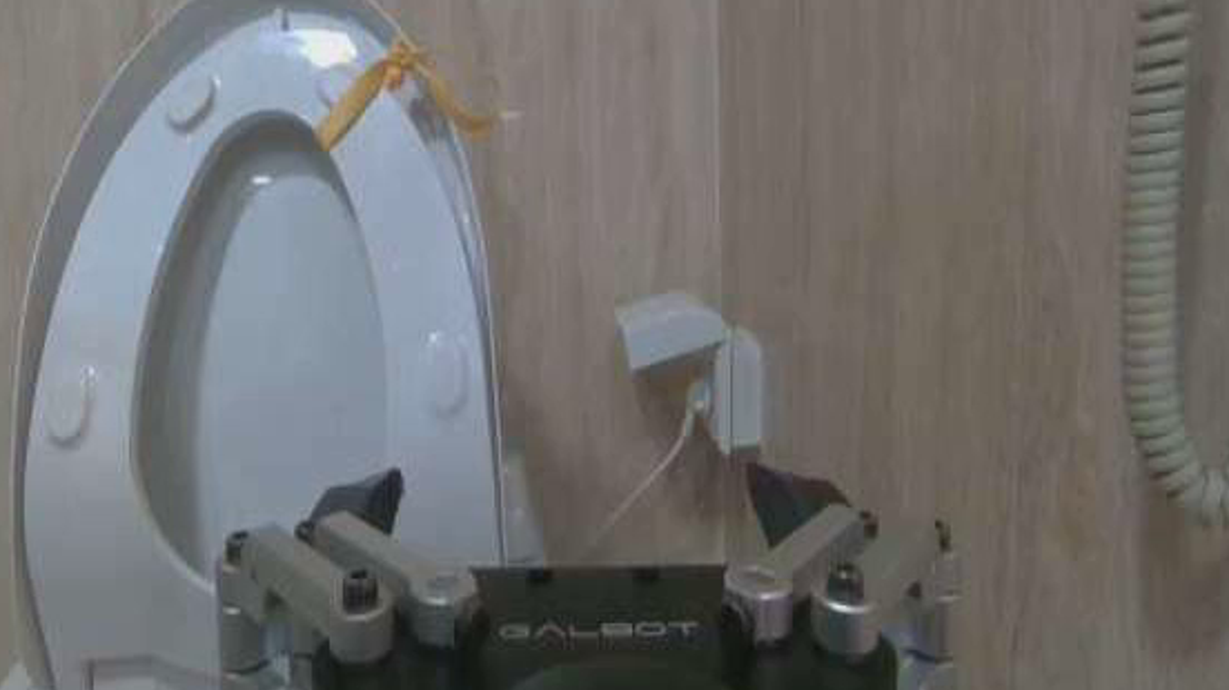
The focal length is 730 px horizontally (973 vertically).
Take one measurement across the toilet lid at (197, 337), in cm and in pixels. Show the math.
Real span ≈ 35.9 cm
Edge pixels: (22, 350), (488, 318)
Span in the image = sqrt((488 - 22)^2 + (350 - 318)^2) = 467 px
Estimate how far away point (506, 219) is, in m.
0.933
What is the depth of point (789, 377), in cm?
73.4
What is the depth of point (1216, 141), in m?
0.277
